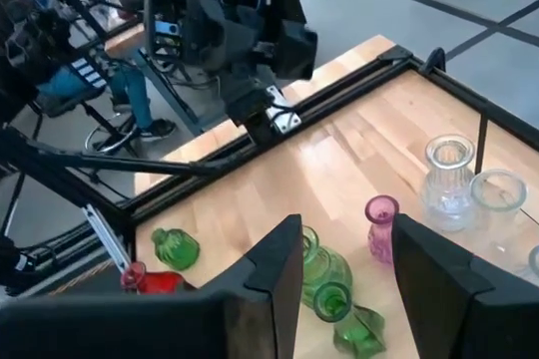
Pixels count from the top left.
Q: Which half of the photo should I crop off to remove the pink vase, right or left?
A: right
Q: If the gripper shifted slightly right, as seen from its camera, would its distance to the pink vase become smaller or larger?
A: smaller
